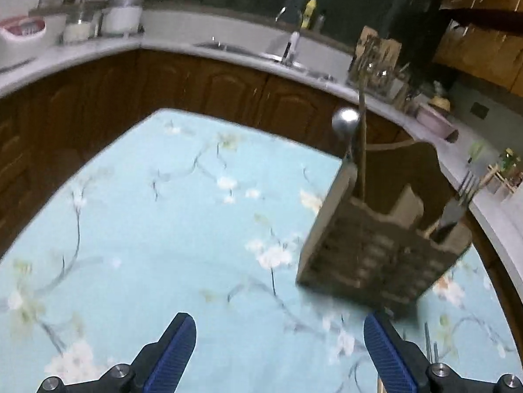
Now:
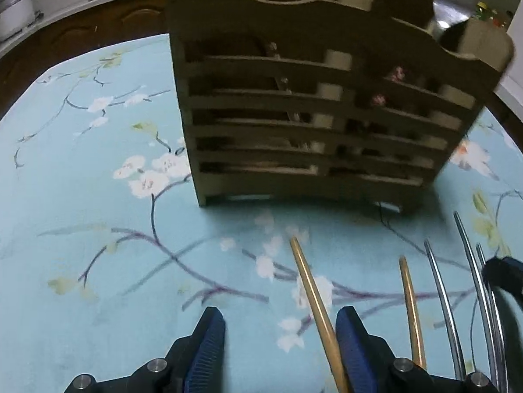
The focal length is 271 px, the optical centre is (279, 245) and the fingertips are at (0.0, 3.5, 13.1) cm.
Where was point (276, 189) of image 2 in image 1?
[338, 289]
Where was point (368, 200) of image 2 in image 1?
[380, 305]
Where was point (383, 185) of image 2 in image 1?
[388, 300]
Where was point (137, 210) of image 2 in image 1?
[260, 272]
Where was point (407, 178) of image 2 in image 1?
[402, 298]
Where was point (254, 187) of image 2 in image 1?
[327, 284]
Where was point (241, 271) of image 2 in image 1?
[315, 322]
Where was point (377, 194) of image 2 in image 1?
[384, 303]
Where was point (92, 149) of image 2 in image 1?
[224, 218]
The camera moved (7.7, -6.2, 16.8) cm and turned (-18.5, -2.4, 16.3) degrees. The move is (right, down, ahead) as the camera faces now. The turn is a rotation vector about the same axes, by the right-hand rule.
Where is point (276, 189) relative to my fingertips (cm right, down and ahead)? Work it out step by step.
In image 1: (338, 289)
Lens distortion: small
Corrected for the turn = (338, 289) rotated by (18.5, 2.4, -16.3) degrees = (348, 181)
Shift in x = 348 - 276 = 72 px
Pixels from centre = 348 - 279 = 69 px
Depth = (focal length · move right - pixels from centre · move ahead) / shift = (271 · 7.7 - 69 · 16.8) / 72 = (2086.7 - 1159.2) / 72 = 927.5 / 72 = 12.9 cm
Right of the camera = (x - centre x) · depth / focal length = (276 - 279) · 12.9 / 271 = -0.1 cm
Down from the camera = (y - centre y) · depth / focal length = (189 - 245) · 12.9 / 271 = -2.7 cm
From the fingertips = (right, down, depth) - fingertips = (-0.1, -2.7, 12.9) - (0.0, 3.5, 13.1) = (-0.1, -6.2, -0.2) cm
Would closing now pinch that exact spot? no
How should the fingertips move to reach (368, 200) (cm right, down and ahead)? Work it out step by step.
In image 1: (380, 305)
Lens distortion: too large to triangulate
Depth by eye ≈ 13.9 cm
Right of the camera ≈ 4.8 cm
Down from the camera ≈ -2.4 cm
From the fingertips = (right, down, depth) - fingertips = (4.8, -2.4, 13.9) - (0.0, 3.5, 13.1) = (4.8, -5.9, 0.8) cm
Would closing now pinch that exact spot? no
